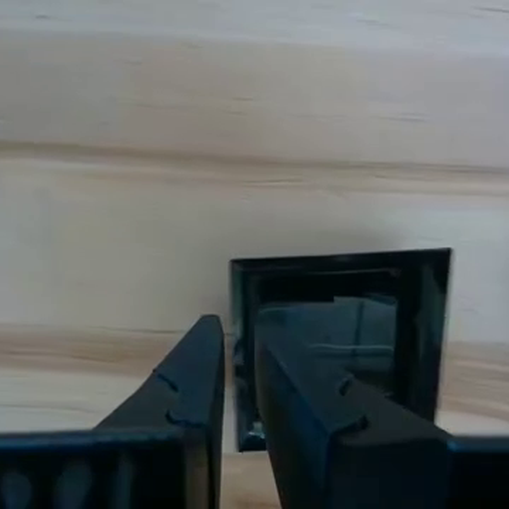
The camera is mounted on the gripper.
small square black plate pixel: (368, 332)
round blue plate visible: nope
